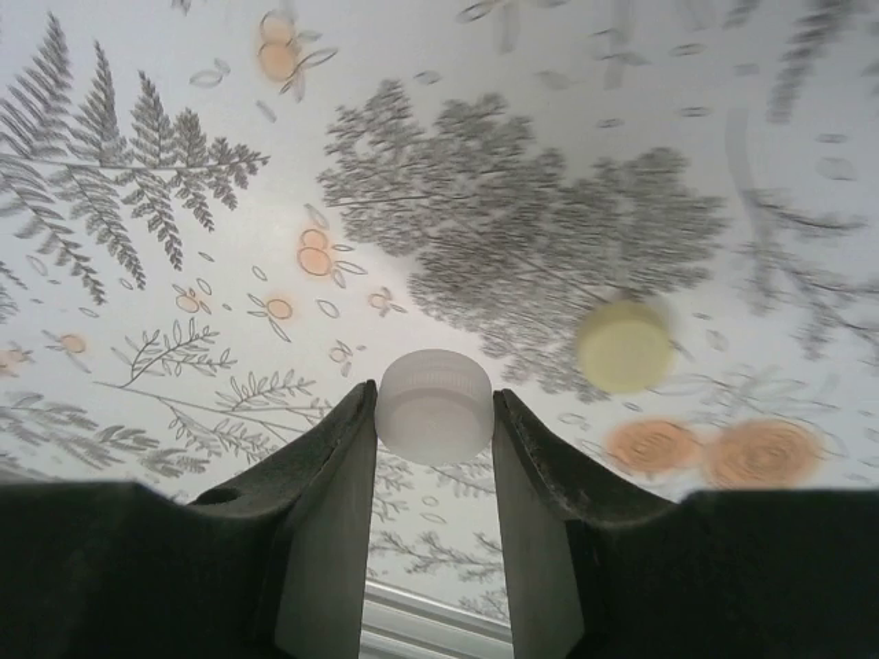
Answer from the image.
Distance from camera: which is greater, the white cap near (436,398) or the yellow-green cap near (625,348)?

yellow-green cap

Grasp planning: width of the yellow-green cap near (625,348) in cm? Digits only.

3.0

